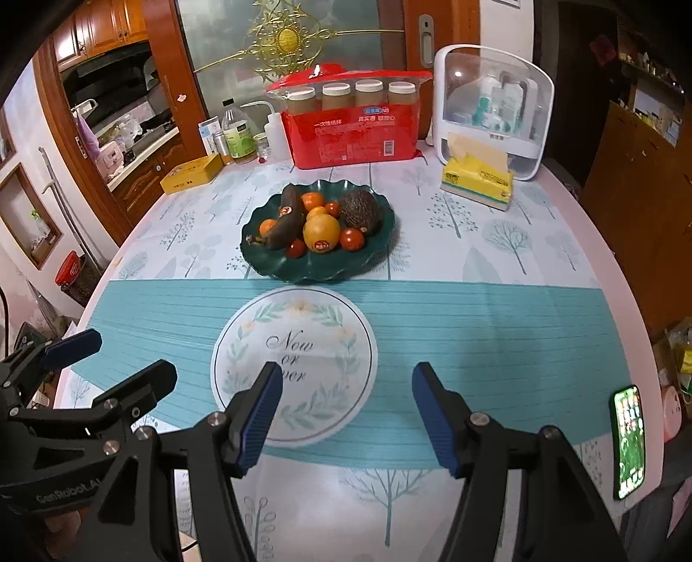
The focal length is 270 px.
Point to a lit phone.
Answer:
(629, 441)

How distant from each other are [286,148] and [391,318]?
1.748 feet

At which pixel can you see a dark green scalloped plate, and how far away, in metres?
(350, 261), 0.361 metres

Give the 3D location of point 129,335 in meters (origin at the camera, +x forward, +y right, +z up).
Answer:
(0.332, -0.369, -0.065)

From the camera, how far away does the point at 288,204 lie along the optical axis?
0.38m

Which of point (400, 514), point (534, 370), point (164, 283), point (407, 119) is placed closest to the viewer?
point (400, 514)

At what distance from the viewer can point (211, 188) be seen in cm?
57.5

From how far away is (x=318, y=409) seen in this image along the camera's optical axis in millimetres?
256

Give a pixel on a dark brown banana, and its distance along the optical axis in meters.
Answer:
(283, 224), 0.347 meters

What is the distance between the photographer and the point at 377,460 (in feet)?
0.72

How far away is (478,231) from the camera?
386 mm

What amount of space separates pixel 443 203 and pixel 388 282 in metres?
0.21

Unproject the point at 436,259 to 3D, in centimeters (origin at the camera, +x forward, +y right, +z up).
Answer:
(35.8, 12.6, 5.4)

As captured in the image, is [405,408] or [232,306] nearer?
[405,408]

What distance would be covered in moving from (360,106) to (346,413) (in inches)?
20.49

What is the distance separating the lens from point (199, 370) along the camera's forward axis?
0.954ft

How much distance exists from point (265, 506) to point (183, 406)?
0.16 m

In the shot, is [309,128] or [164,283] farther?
[309,128]

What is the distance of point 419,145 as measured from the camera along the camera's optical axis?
0.59 m

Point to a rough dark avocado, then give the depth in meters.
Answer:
(359, 212), 0.356 meters

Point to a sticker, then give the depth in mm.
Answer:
(321, 246), 356 mm

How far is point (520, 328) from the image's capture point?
0.923 ft
